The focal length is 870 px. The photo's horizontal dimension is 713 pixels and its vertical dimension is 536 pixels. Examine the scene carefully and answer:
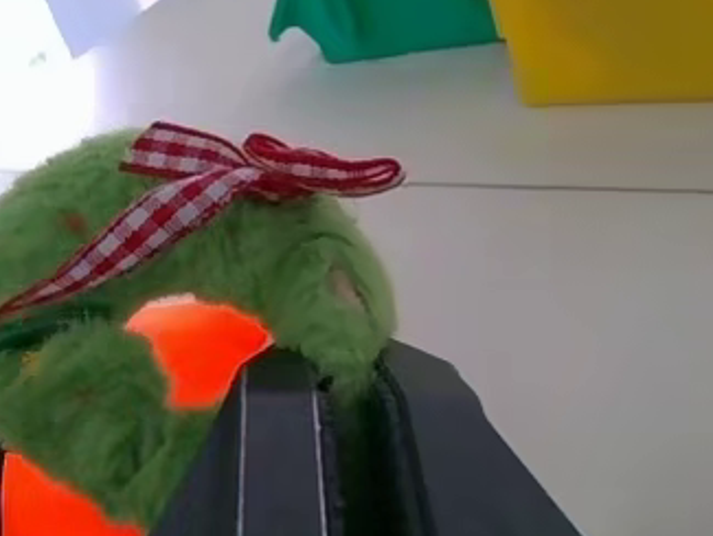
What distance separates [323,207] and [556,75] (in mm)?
313

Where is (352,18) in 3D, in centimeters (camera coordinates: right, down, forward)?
(-0.3, -14.5, 51.7)

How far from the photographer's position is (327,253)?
0.098 meters

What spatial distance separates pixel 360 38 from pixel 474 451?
0.475 meters

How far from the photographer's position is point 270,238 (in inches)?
3.93

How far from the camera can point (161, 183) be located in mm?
103

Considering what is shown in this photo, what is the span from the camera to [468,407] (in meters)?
0.080

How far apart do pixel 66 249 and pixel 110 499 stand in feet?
0.104

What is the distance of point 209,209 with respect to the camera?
0.322ft

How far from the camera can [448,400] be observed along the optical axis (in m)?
0.081

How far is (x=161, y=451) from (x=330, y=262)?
0.094 ft

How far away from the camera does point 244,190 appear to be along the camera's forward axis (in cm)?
9.9

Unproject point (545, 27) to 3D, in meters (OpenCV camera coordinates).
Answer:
(0.079, -0.101, 0.383)

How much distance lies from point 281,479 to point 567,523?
22mm

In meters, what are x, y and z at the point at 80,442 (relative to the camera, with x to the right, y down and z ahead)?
(-0.032, 0.020, 0.097)

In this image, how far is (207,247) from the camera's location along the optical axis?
0.102m

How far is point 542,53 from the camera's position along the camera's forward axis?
0.390 metres
